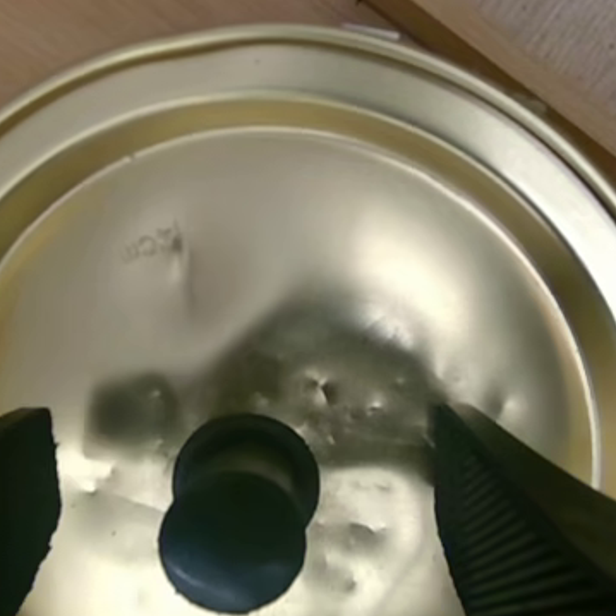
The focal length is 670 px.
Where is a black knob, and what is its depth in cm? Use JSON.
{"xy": [232, 543], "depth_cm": 10.1}
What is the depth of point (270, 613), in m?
0.129
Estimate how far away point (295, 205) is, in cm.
12.7
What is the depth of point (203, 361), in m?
0.128
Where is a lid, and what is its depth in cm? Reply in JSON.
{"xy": [309, 229], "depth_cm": 12.7}
